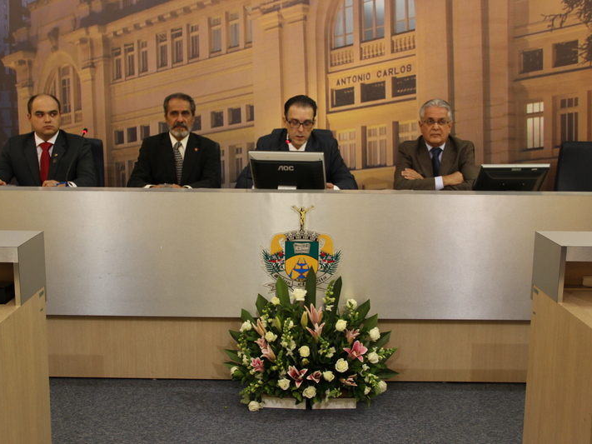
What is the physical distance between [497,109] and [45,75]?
381 cm

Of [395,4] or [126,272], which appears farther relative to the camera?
[395,4]

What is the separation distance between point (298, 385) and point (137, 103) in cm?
374

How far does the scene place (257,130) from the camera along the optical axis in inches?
188

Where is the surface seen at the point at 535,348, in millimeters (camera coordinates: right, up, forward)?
(578, -305, 1403)

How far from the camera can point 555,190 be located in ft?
12.1

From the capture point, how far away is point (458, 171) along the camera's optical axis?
10.8ft

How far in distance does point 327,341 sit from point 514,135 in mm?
3115

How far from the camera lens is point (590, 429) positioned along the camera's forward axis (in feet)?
3.66

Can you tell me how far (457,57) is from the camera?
4469 millimetres

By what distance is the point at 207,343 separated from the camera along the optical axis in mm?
2173

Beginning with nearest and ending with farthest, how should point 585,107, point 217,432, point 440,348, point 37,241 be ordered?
point 37,241 → point 217,432 → point 440,348 → point 585,107

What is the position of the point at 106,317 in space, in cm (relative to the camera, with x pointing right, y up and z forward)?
(-71, -36, 215)

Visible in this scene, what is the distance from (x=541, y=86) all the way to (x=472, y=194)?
2.80 metres

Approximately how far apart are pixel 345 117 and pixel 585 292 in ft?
11.5

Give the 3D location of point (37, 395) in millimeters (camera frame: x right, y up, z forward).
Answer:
(-625, -418, 1380)

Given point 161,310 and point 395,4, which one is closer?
point 161,310

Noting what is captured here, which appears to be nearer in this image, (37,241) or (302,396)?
(37,241)

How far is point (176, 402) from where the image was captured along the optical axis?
2.02 metres

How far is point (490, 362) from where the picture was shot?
217 cm

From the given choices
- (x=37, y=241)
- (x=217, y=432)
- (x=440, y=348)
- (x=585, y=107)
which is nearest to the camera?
(x=37, y=241)

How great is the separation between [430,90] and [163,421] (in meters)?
3.46

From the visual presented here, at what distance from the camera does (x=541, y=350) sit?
1366 millimetres
